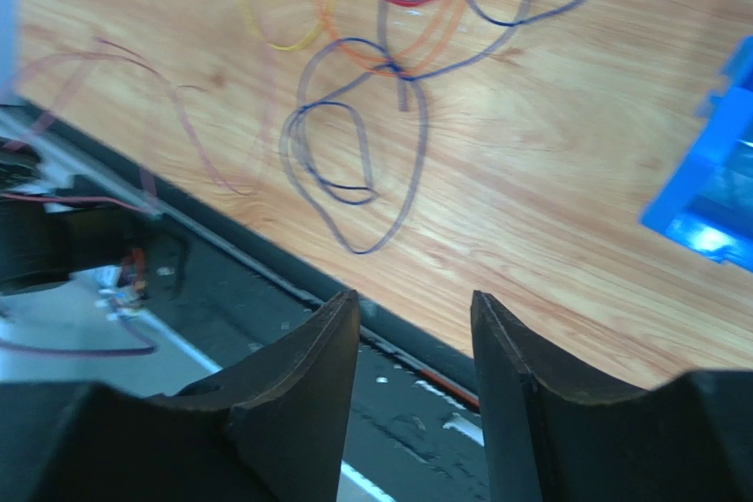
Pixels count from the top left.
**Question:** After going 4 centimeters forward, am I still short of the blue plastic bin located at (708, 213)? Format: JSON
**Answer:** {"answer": true}

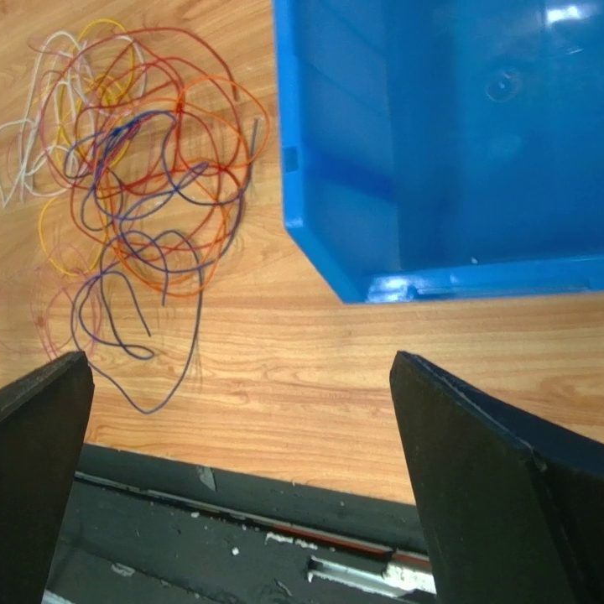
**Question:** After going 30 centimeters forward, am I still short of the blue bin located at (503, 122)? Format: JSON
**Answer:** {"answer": false}

